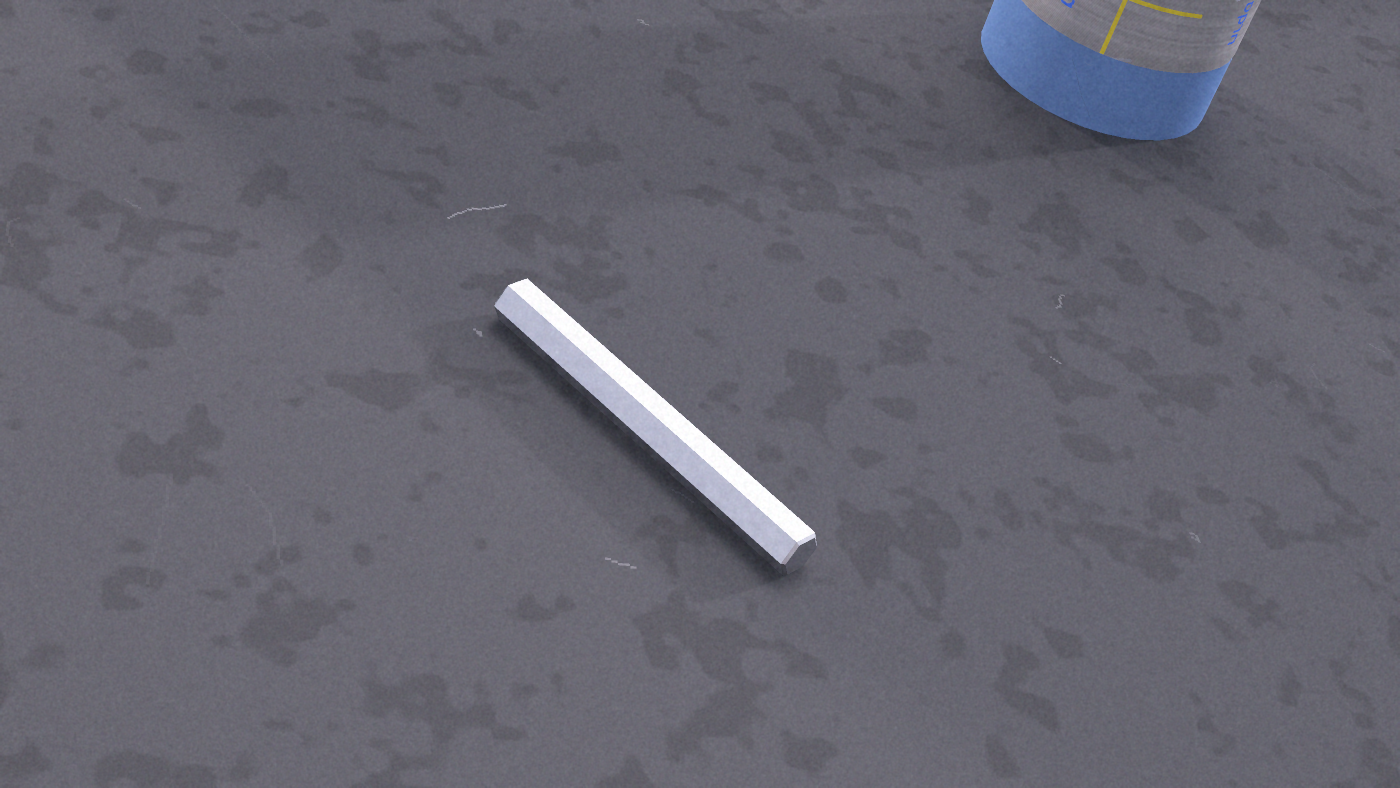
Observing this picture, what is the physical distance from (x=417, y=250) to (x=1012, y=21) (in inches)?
5.51

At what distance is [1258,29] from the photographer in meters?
0.454

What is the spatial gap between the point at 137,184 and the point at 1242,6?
0.654 feet

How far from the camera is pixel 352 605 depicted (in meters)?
0.260

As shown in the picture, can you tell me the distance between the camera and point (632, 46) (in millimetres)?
379

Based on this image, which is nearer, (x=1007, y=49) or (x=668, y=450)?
(x=668, y=450)

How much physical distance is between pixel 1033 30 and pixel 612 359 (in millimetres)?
138

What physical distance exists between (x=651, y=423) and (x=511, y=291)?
0.099 ft

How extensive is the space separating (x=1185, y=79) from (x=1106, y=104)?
1.5 cm

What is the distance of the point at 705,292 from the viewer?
1.077 feet

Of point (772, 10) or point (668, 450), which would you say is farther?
point (772, 10)

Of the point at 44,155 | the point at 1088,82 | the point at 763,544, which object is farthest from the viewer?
the point at 1088,82

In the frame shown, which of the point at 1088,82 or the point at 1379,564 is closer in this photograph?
the point at 1379,564

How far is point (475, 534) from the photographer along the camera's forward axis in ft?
0.901

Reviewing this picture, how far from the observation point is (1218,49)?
1.295 ft

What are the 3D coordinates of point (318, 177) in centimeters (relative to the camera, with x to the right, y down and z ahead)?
(-5.7, -3.2, 32.4)

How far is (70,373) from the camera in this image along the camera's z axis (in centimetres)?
27.7

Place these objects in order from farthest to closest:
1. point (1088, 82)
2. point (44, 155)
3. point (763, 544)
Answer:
point (1088, 82)
point (44, 155)
point (763, 544)

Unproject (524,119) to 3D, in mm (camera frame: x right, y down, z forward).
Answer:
(-29, -45, 352)

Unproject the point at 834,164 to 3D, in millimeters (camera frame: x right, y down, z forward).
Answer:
(23, -39, 367)

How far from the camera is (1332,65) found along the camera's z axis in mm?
450

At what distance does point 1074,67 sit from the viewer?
395mm
